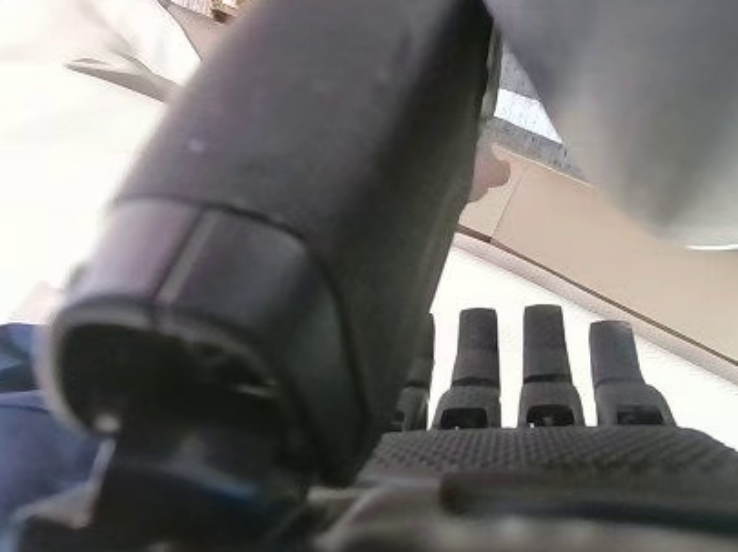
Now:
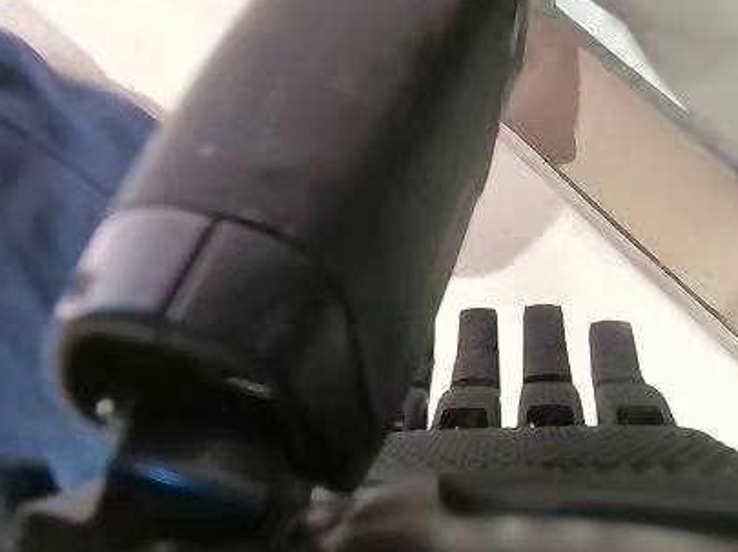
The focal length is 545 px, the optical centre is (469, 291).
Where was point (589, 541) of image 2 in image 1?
on the gripper
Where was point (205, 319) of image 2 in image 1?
on the gripper
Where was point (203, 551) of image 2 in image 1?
on the gripper
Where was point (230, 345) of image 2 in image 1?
on the gripper
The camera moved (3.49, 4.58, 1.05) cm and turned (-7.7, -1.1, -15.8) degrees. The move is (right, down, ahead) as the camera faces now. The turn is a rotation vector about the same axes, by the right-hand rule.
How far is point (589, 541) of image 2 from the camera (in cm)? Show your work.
Same point in image 1: it moves with the camera, so can't triangulate
Estimated depth ≈ 5.3 cm
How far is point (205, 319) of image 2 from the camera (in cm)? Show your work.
Same point in image 1: it moves with the camera, so can't triangulate
Estimated depth ≈ 4.6 cm
